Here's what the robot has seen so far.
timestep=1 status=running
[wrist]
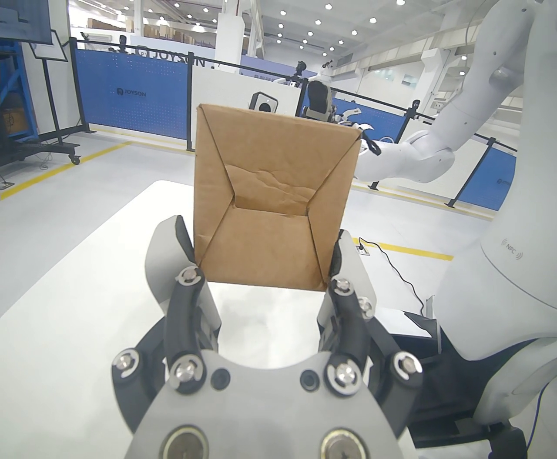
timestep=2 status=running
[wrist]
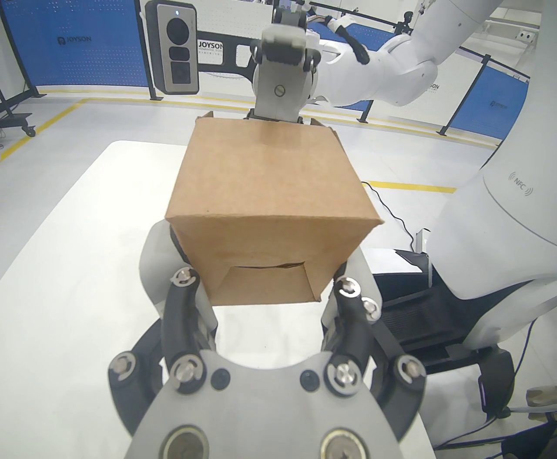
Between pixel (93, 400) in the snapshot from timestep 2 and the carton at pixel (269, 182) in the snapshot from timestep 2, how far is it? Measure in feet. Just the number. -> 1.0
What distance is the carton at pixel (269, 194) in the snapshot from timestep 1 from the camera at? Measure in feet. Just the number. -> 0.3
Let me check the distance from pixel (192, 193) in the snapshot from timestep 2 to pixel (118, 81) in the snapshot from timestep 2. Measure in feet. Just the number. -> 11.5
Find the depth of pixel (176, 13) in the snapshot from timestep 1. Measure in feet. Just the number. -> 13.1
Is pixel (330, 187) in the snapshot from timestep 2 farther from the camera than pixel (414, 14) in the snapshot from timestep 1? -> No.
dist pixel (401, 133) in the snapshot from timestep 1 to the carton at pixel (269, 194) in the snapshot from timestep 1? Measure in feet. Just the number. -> 11.6
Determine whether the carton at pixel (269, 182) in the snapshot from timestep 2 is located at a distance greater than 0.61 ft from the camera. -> No.
